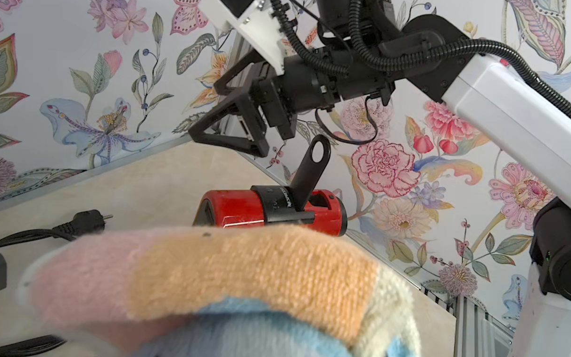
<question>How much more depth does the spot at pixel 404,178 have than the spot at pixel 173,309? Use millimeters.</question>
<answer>roughly 612 millimeters</answer>
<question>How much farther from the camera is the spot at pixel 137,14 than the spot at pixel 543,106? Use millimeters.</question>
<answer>roughly 303 millimeters</answer>
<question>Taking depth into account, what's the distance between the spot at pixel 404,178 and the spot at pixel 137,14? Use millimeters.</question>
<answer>roughly 573 millimeters</answer>
